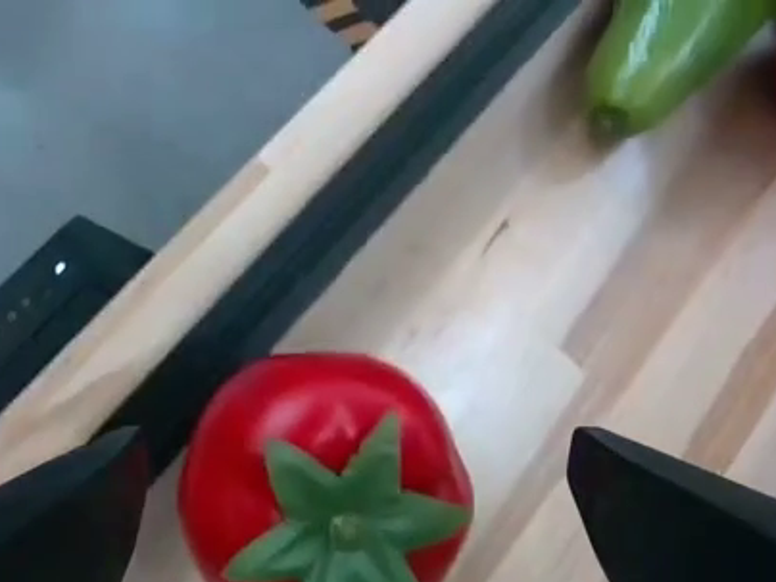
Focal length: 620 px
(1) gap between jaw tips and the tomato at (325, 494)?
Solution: ~1.3 centimetres
